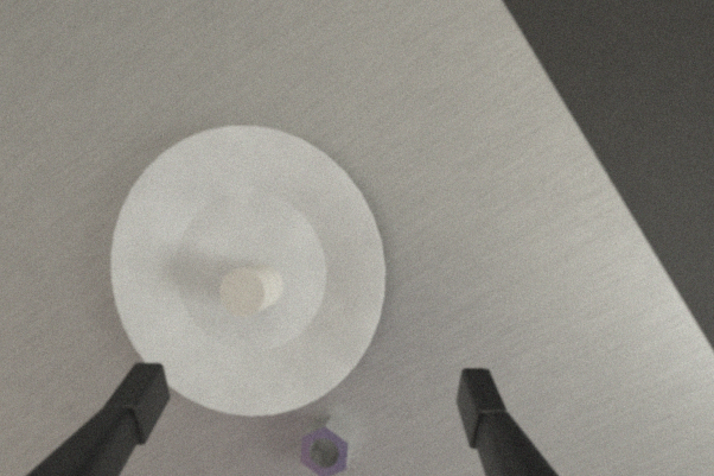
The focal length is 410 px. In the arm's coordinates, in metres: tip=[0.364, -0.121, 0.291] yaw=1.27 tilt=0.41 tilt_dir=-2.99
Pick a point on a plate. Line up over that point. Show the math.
Plate: pixel (235, 224)
Spot straight below the gripper: (383, 287)
Offset right in the picture ≈ -0.129 m
Offset up in the picture ≈ 0.045 m
Picture right, in the arm's axes = (cos(yaw), sin(yaw)) = (cos(1.27), sin(1.27)) = (0.296, 0.955)
Picture up, in the arm's axes = (-sin(yaw), cos(yaw)) = (-0.955, 0.296)
Move = offset right × picture right + offset up × picture up = -0.129 × (0.296, 0.955) + 0.045 × (-0.955, 0.296) = (-0.081, -0.110) m
Goal = tip + move = (0.364, -0.121) + (-0.081, -0.110) = (0.283, -0.231) m
Length of the move = √((-0.081)² + (-0.110)²) = 0.137 m
Already lined up (within 0.02 m)? 0.137 ≥ 0.02, so no
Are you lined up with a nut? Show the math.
Nut: pixel (320, 457)
Spot straight below the gripper: (383, 287)
Offset right in the picture ≈ -0.049 m
Offset up in the picture ≈ -0.148 m
Picture right, in the arm's axes = (cos(yaw), sin(yaw)) = (cos(1.27), sin(1.27)) = (0.296, 0.955)
Picture up, in the arm's axes = (-sin(yaw), cos(yaw)) = (-0.955, 0.296)
Move = offset right × picture right + offset up × picture up = -0.049 × (0.296, 0.955) + (-0.148) × (-0.955, 0.296) = (0.127, -0.091) m
Goal = tip + move = (0.364, -0.121) + (0.127, -0.091) = (0.491, -0.212) m
Length of the move = √(0.127² + (-0.091)²) = 0.156 m
Lined up (within 0.02 m)? 0.156 ≥ 0.02, so no
